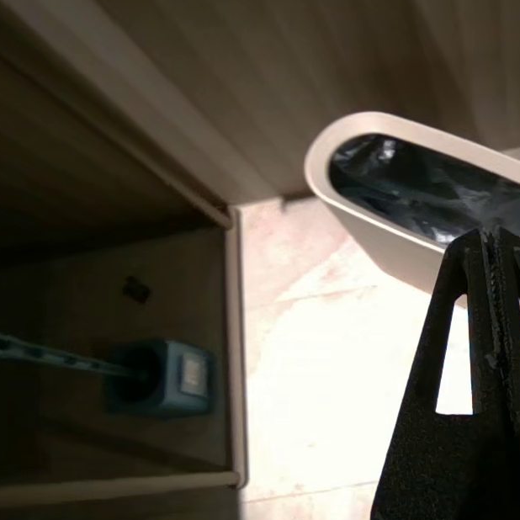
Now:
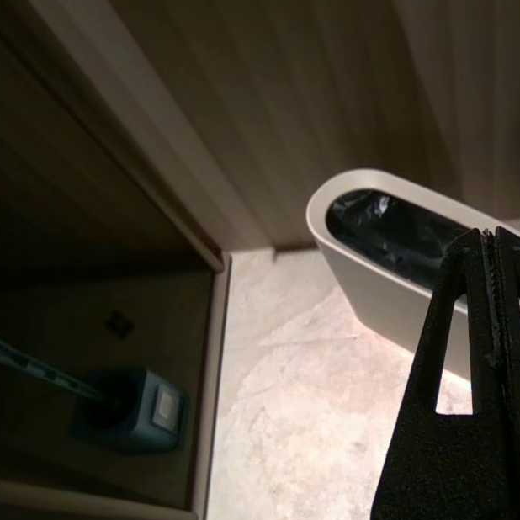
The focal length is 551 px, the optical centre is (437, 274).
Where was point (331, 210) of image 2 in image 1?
[332, 162]
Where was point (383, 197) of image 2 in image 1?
[387, 141]
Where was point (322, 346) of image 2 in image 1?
[343, 297]
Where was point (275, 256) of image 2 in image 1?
[284, 205]
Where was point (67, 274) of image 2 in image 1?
[78, 243]
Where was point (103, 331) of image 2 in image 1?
[122, 298]
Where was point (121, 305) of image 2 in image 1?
[136, 269]
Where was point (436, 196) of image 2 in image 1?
[445, 135]
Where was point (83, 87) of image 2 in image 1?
[42, 51]
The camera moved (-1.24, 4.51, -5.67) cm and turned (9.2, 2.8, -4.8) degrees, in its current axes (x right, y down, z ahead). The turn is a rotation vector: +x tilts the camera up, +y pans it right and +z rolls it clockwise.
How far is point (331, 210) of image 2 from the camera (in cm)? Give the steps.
Match in image 1: (332, 162)
Lens distortion: small
With the camera's turn undone = (332, 162) rotated by (-9.2, -2.8, 4.8) degrees = (312, 242)
Parallax in y = 242 − 210 = 32 px
Pixels from centre = 242 − 274 = -32 px
Depth = (focal length × move down − pixels from centre × move ahead) ÷ parallax = (551 × 4.51 − (-32) × (-5.67)) ÷ 32 = (2485.01 − 181.44) ÷ 32 = 2303.57 ÷ 32 = 72.0 cm
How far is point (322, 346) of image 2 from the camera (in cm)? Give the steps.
Match in image 1: (343, 297)
Lens distortion: small
With the camera's turn undone = (343, 297) rotated by (-9.2, -2.8, 4.8) degrees = (308, 378)
Parallax in y = 378 − 346 = 32 px
Pixels from centre = 378 − 274 = 104 px
Depth = (focal length × move down − pixels from centre × move ahead) ÷ parallax = (551 × 4.51 − 104 × (-5.67)) ÷ 32 = (2485.01 − (-589.68)) ÷ 32 = 3074.69 ÷ 32 = 96.1 cm
